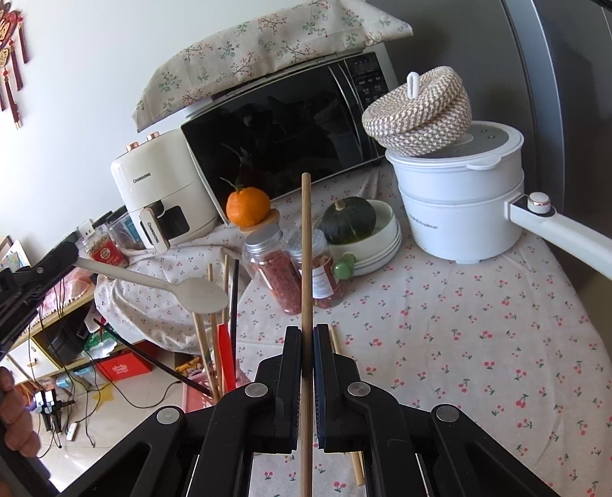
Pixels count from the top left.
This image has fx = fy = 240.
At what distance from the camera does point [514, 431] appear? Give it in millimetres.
~189 millimeters.
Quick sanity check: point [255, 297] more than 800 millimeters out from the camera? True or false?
False.
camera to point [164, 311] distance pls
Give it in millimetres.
~701 millimeters.
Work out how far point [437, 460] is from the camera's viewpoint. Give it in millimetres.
~53 millimeters.
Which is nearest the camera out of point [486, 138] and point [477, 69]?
Point [486, 138].
